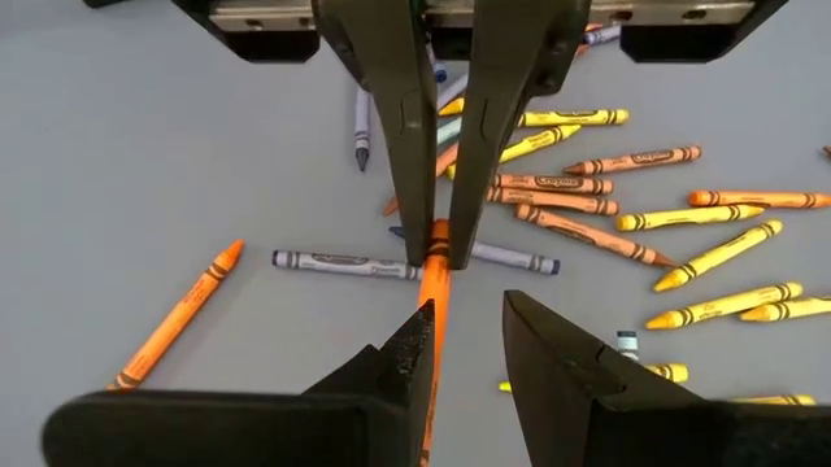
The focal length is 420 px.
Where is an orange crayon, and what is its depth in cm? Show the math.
Pixel: (573, 228)
Edges: (516, 209), (675, 265)
Apparent span = sqrt((675 - 516)**2 + (265 - 209)**2) = 169 px
Physical span ~ 9.2 cm
Depth = focal length * physical span / apparent span = 420 * 9.2 / 169 = 22.9 cm
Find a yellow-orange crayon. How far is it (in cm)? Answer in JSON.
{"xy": [795, 200], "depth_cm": 25.0}
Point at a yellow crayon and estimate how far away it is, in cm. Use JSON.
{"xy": [725, 252], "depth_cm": 23.2}
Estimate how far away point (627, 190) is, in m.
0.25
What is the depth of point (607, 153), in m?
0.26
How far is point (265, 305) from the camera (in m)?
0.21
